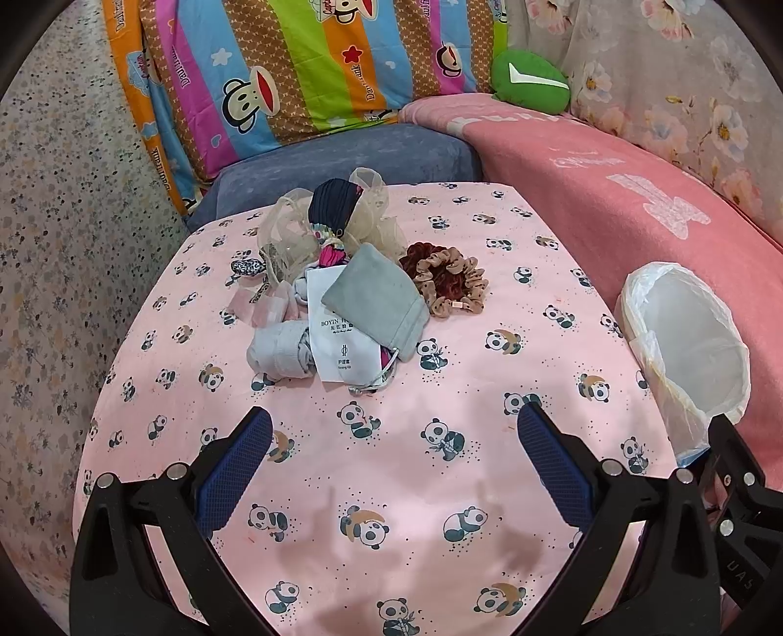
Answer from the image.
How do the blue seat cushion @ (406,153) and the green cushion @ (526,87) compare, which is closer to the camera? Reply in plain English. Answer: Between the blue seat cushion @ (406,153) and the green cushion @ (526,87), the one more in the foreground is the blue seat cushion.
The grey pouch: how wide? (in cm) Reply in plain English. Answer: To fit around the grey pouch, the fingers should spread 9.1 cm.
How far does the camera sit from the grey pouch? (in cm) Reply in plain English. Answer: In this image, the depth of the grey pouch is roughly 26.7 cm.
